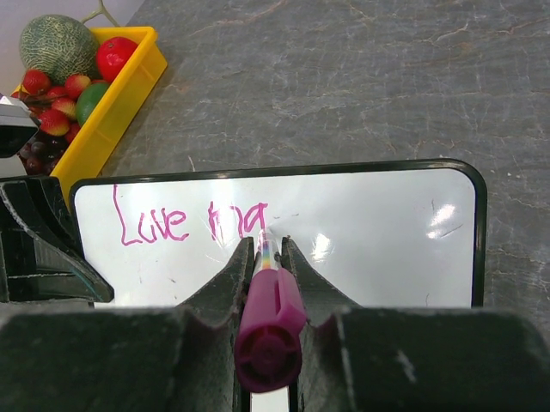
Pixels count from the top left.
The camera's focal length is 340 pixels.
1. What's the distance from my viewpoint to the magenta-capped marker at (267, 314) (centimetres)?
7.5
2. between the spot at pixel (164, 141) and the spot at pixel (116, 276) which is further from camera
spot at pixel (164, 141)
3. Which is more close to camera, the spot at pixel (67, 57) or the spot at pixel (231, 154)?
spot at pixel (231, 154)
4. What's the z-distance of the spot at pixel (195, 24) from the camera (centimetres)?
58.8
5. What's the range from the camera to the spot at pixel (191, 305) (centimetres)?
8.0
